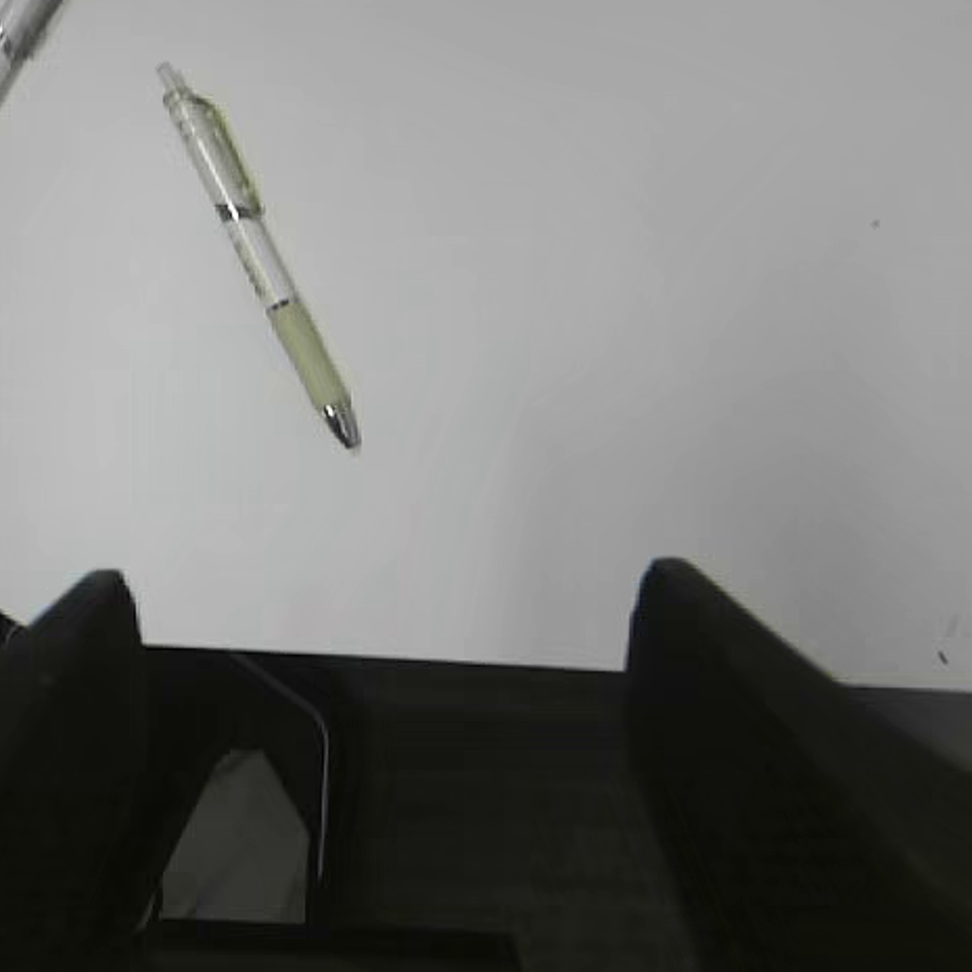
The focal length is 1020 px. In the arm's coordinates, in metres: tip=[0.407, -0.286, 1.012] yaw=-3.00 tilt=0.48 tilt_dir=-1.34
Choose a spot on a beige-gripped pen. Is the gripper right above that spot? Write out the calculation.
Beige-gripped pen: pixel (260, 256)
Going straight down, the gripper lands at: (407, 541)
Offset right in the image ~ -0.049 m
Offset up in the image ~ 0.096 m
Image right, in the arm's axes = (cos(yaw), sin(yaw)) = (cos(-3.00), sin(-3.00)) = (-0.990, -0.141)
Image up, in the arm's axes = (-sin(yaw), cos(yaw)) = (0.141, -0.990)
Move = offset right * image right + offset up * image up = -0.049 * (-0.990, -0.141) + 0.096 * (0.141, -0.990) = (0.062, -0.088) m
Target = tip + move = (0.407, -0.286) + (0.062, -0.088) = (0.469, -0.374) m
Distance to move = sqrt(0.062**2 + (-0.088)**2) = 0.108 m
Lined up (within 0.02 m)? 0.108 >= 0.02, so no
